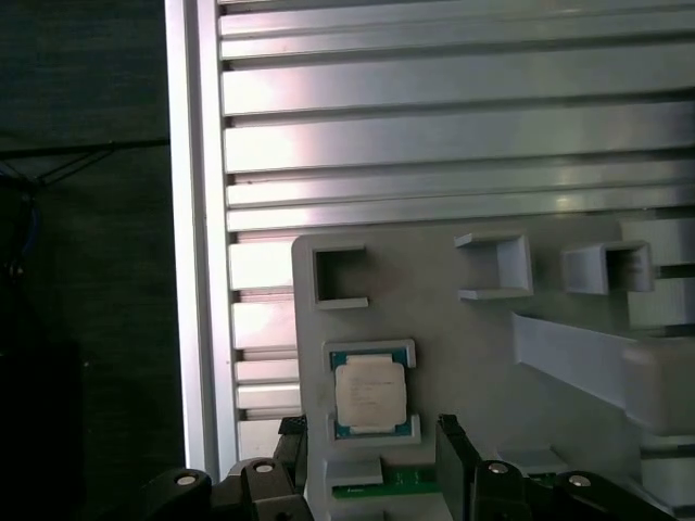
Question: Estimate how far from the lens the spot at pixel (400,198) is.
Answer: 11.5in

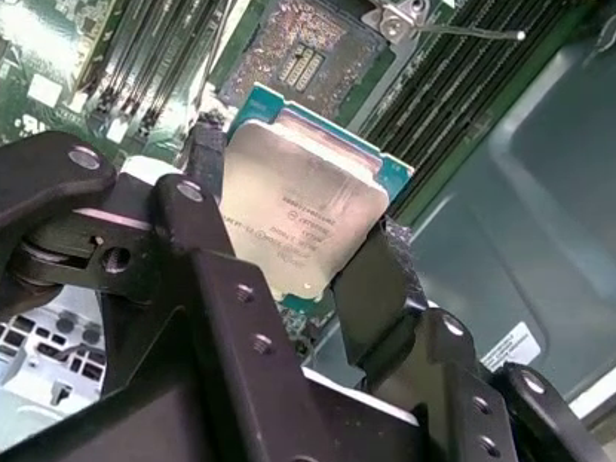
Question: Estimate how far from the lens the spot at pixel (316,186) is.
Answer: 5.7in

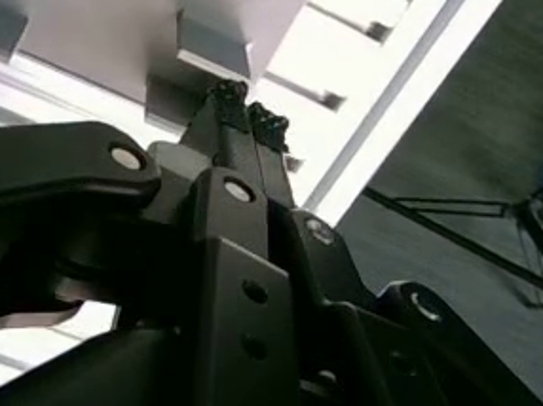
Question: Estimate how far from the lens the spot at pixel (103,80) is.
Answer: 13.8in

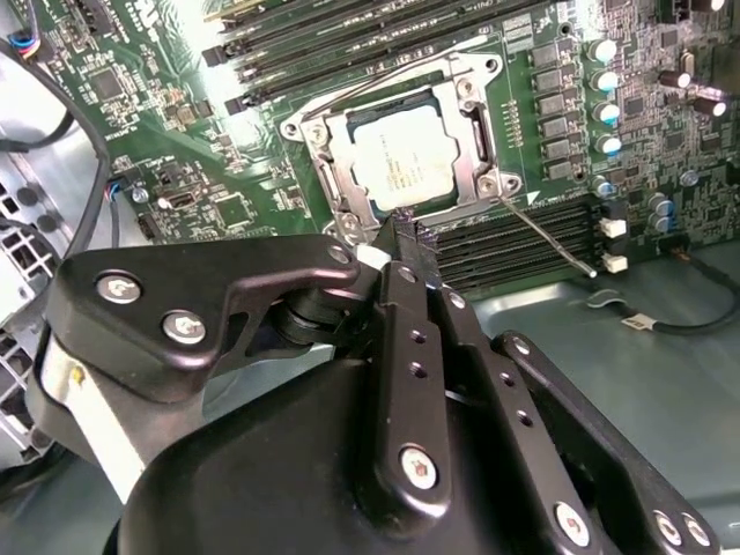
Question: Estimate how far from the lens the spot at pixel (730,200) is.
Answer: 8.8in

